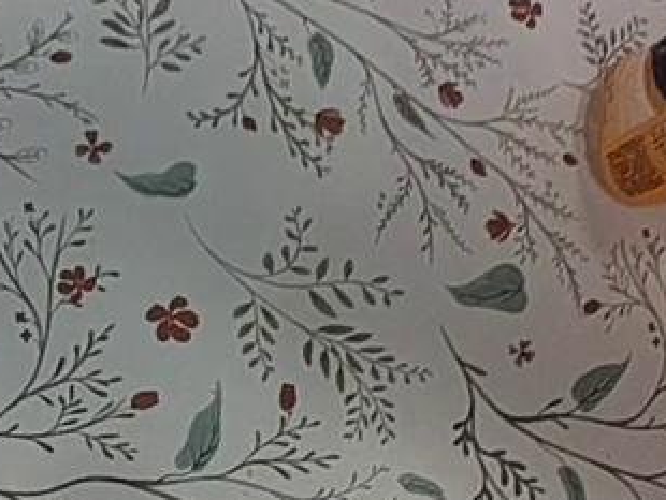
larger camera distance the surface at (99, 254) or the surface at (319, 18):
the surface at (319, 18)
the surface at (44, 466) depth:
227 mm
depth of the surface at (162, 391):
242 mm
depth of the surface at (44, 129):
247 mm
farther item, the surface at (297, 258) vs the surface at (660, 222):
the surface at (660, 222)
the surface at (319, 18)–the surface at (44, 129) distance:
116 mm
